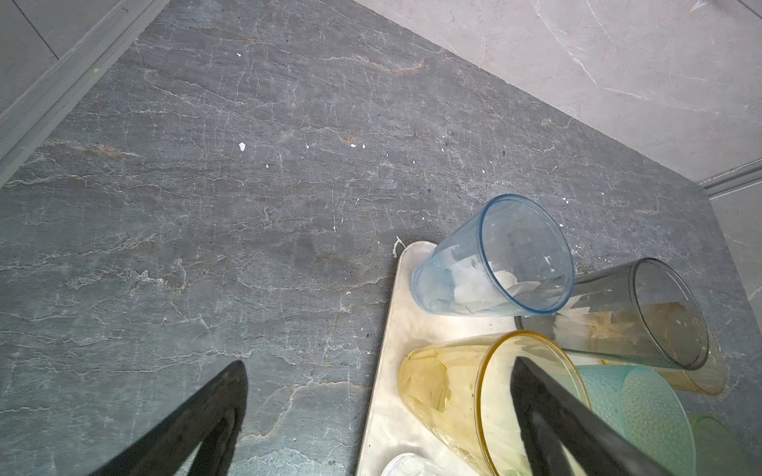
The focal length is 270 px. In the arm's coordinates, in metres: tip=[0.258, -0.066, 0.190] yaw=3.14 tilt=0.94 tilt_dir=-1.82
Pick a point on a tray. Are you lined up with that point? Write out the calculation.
Tray: at (395, 433)
Spot straight below the gripper: (317, 366)
Gap right in the picture ≈ 0.076 m
Gap up in the picture ≈ -0.054 m
Picture right, in the arm's axes = (cos(yaw), sin(yaw)) = (cos(3.14), sin(3.14)) = (-1.000, 0.002)
Picture up, in the arm's axes = (-sin(yaw), cos(yaw)) = (-0.002, -1.000)
Move = gap right × picture right + gap up × picture up = 0.076 × (-1.000, 0.002) + (-0.054) × (-0.002, -1.000) = (-0.076, 0.054) m
New position = tip + move = (0.258, -0.066) + (-0.076, 0.054) = (0.182, -0.012) m
Distance to move = √((-0.076)² + 0.054²) = 0.093 m
Lined up (within 0.02 m)? 0.093 ≥ 0.02, so no
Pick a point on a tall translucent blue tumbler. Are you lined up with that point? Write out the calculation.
Tall translucent blue tumbler: at (474, 286)
Spot straight below the gripper: (317, 366)
Gap right in the picture ≈ 0.092 m
Gap up in the picture ≈ 0.050 m
Picture right, in the arm's axes = (cos(yaw), sin(yaw)) = (cos(3.14), sin(3.14)) = (-1.000, 0.002)
Picture up, in the arm's axes = (-sin(yaw), cos(yaw)) = (-0.002, -1.000)
Move = gap right × picture right + gap up × picture up = 0.092 × (-1.000, 0.002) + 0.050 × (-0.002, -1.000) = (-0.092, -0.050) m
New position = tip + move = (0.258, -0.066) + (-0.092, -0.050) = (0.166, -0.116) m
Distance to move = √((-0.092)² + (-0.050)²) = 0.105 m
Lined up (within 0.02 m)? 0.105 ≥ 0.02, so no
